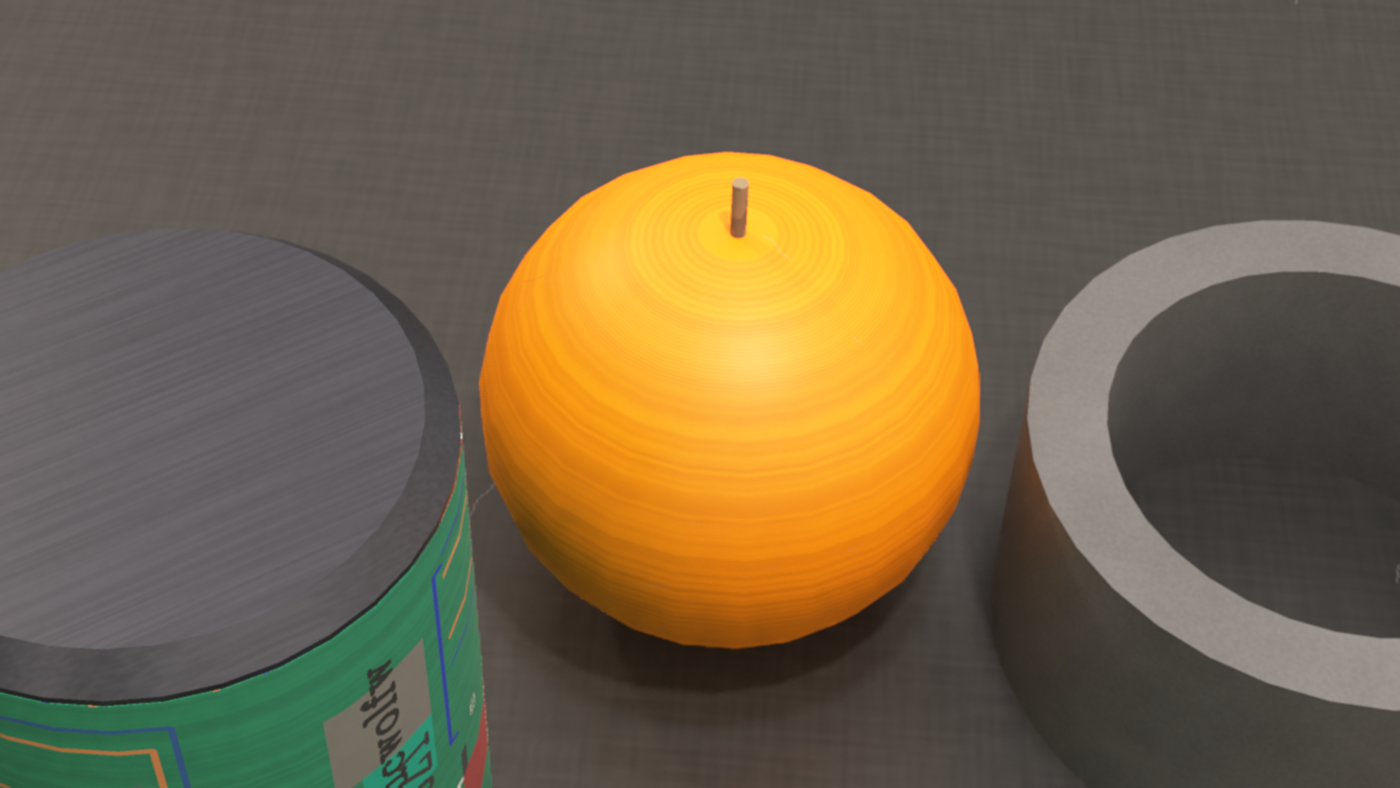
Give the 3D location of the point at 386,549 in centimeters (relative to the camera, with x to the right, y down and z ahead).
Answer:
(-3.6, 1.8, 25.1)

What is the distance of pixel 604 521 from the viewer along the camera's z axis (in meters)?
0.332

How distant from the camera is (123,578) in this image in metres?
0.245

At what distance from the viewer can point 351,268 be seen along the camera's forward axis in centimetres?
28.3

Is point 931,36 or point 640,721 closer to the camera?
point 640,721

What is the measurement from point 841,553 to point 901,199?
0.135 meters

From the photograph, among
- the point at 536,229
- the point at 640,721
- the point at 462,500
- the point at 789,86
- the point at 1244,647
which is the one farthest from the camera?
the point at 789,86

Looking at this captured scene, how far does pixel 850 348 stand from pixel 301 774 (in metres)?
0.110

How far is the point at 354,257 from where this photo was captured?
0.436m

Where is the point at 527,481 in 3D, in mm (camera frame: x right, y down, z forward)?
(-27, 14, 340)

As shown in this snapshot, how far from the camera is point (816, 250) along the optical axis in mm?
334

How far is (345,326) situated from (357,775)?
55 mm

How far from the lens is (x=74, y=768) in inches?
9.81

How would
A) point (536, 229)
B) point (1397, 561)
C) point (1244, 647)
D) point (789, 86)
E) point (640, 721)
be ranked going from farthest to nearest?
point (789, 86) > point (536, 229) > point (1397, 561) > point (640, 721) > point (1244, 647)

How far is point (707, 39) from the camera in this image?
19.07 inches

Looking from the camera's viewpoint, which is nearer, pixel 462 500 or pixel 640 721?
pixel 462 500

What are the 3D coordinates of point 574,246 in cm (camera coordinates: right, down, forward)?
(-1.9, -2.3, 34.1)

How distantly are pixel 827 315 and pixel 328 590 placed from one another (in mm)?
107

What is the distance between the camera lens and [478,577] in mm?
384

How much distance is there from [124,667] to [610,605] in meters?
0.119

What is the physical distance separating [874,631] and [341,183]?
0.497 feet

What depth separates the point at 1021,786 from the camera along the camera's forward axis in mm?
358

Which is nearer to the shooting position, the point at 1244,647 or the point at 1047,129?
the point at 1244,647
